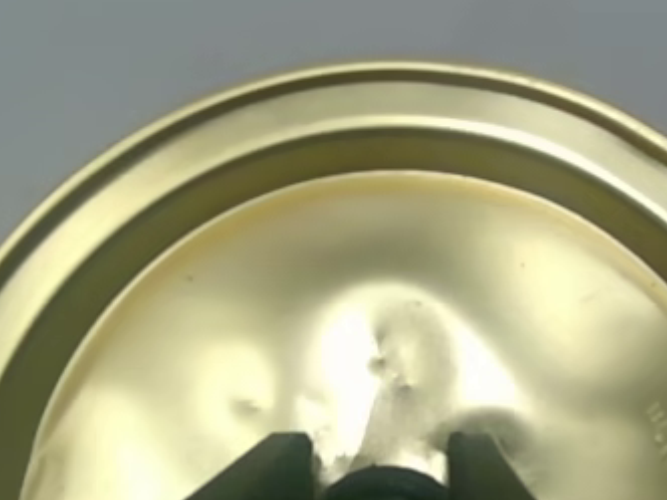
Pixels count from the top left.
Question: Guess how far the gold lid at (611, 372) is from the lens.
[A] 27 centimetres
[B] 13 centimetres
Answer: B

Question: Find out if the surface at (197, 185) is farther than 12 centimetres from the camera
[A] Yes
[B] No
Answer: A

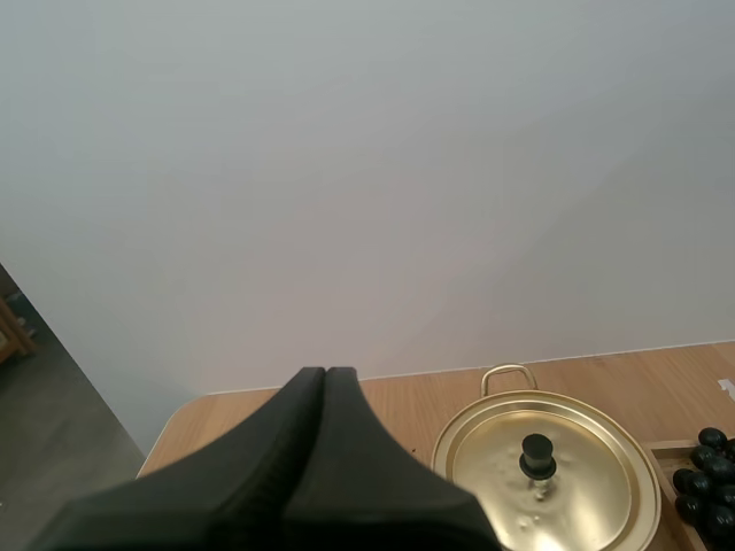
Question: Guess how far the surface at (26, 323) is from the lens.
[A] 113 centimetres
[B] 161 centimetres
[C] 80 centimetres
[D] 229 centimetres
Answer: D

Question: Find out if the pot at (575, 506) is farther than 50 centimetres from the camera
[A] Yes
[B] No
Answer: B

